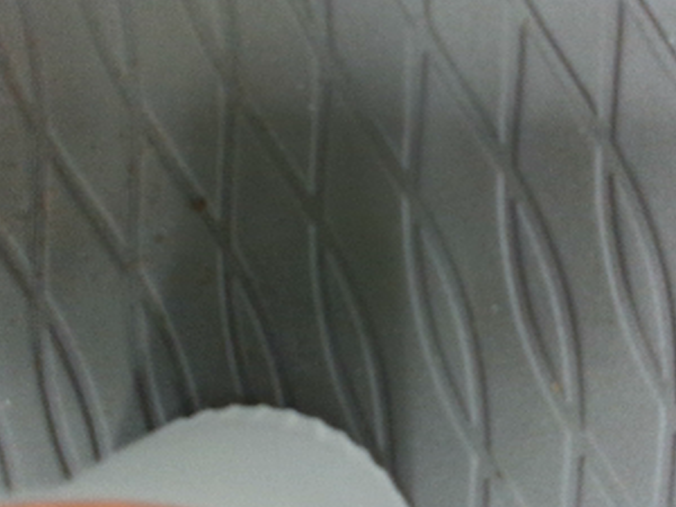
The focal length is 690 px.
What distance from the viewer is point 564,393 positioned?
7.2 cm

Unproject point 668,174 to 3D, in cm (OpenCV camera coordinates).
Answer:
(3.3, -0.8, 7.0)

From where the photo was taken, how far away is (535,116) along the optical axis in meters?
0.070

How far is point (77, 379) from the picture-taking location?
72 millimetres

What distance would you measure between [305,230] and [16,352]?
0.032 meters

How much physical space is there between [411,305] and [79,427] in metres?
0.037

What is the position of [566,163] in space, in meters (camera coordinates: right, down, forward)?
(0.023, -0.009, 0.070)

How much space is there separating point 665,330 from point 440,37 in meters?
0.038

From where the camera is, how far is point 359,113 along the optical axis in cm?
7.0

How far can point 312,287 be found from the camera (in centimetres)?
7.1

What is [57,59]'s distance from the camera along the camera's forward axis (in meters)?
0.070

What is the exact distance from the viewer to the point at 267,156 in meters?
0.070

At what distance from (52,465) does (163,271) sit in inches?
0.93

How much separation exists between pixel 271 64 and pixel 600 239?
1.49 inches

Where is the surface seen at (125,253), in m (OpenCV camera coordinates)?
(-0.022, 0.000, 0.071)

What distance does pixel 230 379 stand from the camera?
7.2 cm

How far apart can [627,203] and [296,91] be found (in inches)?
1.40

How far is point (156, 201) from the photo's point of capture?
71mm
